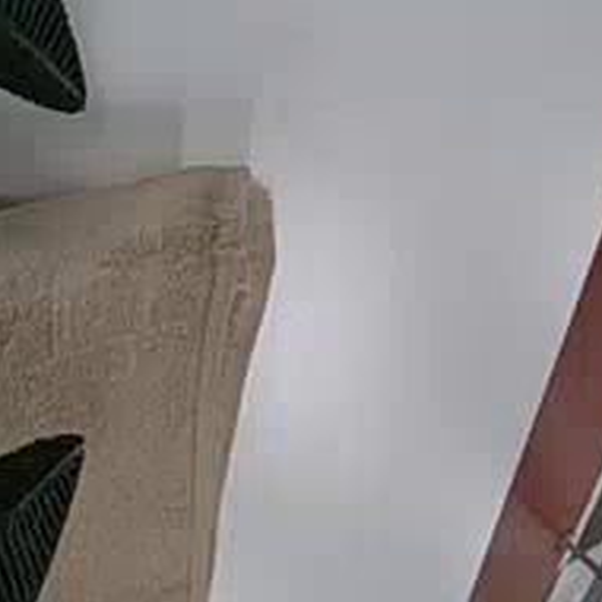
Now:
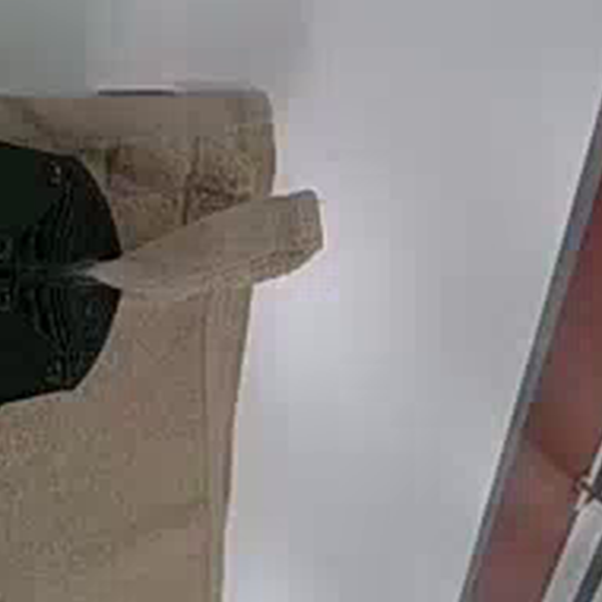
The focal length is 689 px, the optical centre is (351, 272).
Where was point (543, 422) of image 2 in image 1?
[530, 478]
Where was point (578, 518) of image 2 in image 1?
[560, 577]
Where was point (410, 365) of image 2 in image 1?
[407, 448]
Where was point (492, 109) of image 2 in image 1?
[507, 204]
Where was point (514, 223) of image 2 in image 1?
[521, 311]
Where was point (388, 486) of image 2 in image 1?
[376, 566]
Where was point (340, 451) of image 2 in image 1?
[331, 532]
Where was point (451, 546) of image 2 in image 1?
out of view
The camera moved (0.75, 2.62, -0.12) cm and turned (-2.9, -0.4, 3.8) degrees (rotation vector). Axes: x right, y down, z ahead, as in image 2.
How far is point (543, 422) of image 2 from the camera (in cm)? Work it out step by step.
Match in image 1: (530, 478)
Lens distortion: small
Without the rotation = (530, 478) rotated by (2.9, 0.4, -3.8) degrees = (545, 429)
Parallax in y = 429 - 422 = 7 px, too small to triangulate
Depth by eye ≈ 290.6 cm
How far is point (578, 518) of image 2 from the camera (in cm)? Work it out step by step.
Match in image 1: (560, 577)
Lens distortion: small
Without the rotation = (560, 577) rotated by (2.9, 0.4, -3.8) degrees = (579, 523)
Parallax in y = 523 - 518 = 5 px, too small to triangulate
Depth by eye ≈ 379.0 cm
